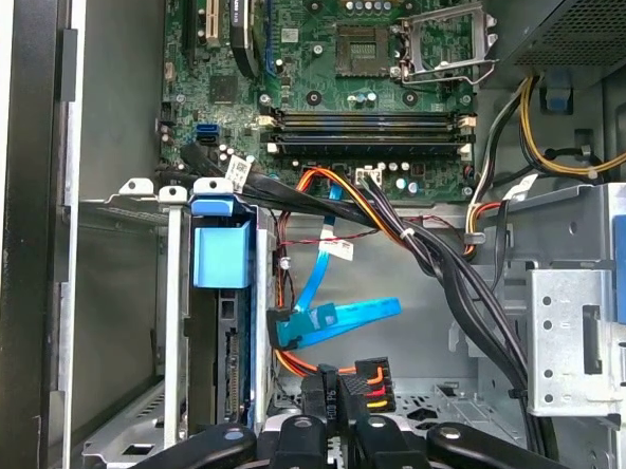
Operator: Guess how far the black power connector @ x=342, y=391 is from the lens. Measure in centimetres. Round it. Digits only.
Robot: 15
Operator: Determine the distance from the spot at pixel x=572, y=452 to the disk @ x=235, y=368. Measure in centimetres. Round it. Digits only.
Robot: 17
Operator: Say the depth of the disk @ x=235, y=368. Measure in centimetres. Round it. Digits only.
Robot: 19
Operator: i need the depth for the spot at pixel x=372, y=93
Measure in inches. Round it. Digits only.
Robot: 13
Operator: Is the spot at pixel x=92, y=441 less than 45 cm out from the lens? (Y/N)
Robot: Y.
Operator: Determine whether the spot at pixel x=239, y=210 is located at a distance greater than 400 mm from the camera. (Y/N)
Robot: N.
